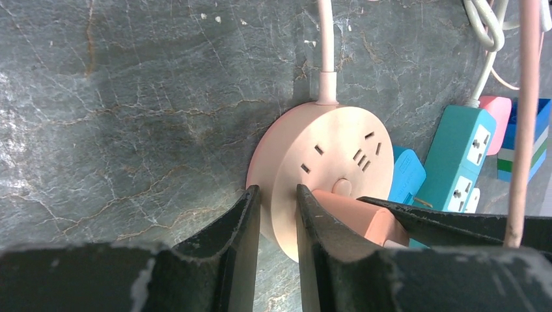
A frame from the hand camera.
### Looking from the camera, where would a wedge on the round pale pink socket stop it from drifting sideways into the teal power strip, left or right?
right

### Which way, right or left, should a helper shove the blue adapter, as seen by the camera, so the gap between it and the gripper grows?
right

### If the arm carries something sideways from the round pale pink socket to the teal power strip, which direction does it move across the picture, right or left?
right

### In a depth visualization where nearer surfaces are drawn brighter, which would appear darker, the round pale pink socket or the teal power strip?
the teal power strip

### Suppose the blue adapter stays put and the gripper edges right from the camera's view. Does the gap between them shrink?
yes

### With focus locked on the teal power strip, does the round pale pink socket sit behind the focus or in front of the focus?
in front of the focus

